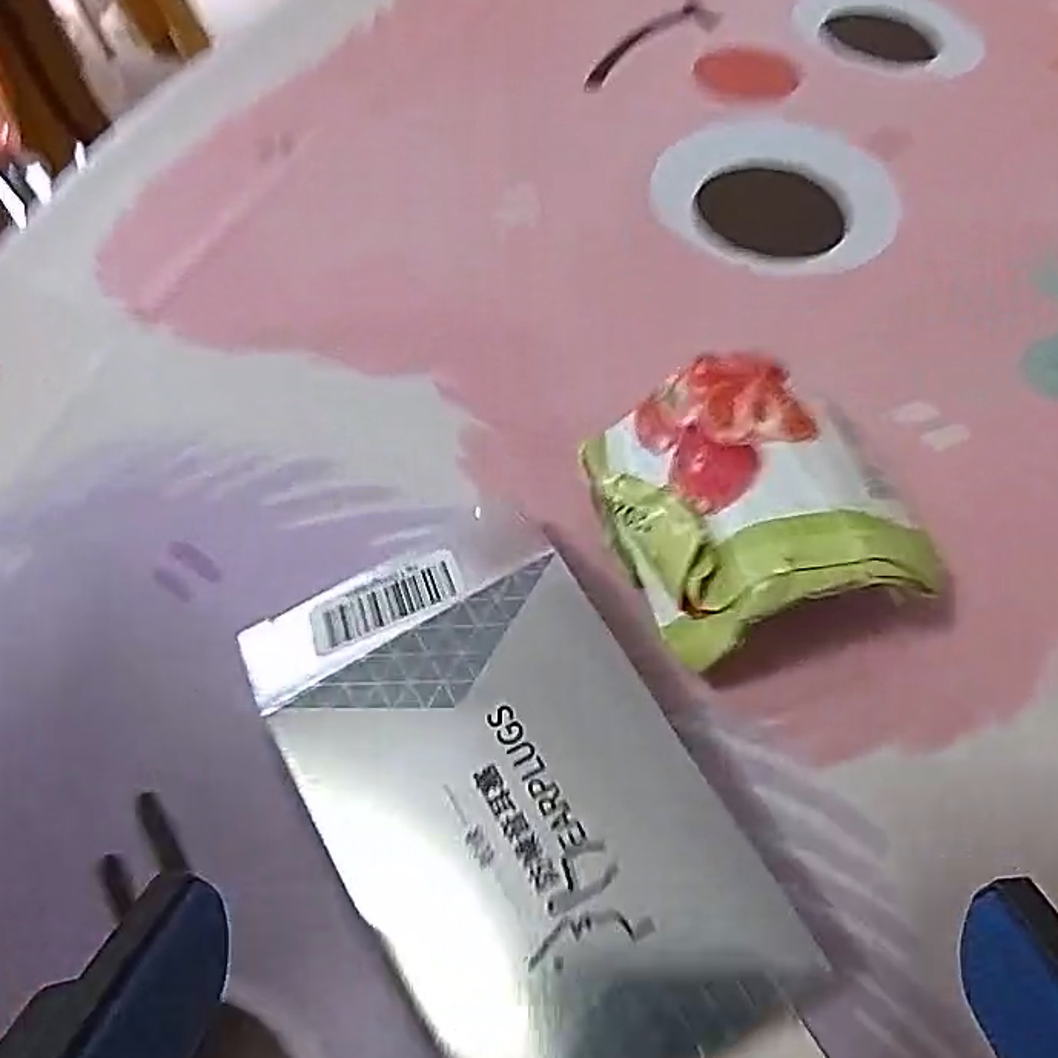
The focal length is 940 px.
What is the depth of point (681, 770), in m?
0.156
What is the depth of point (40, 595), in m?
0.187
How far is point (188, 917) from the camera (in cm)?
9.9
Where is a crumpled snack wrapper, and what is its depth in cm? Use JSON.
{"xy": [751, 502], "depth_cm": 16.5}
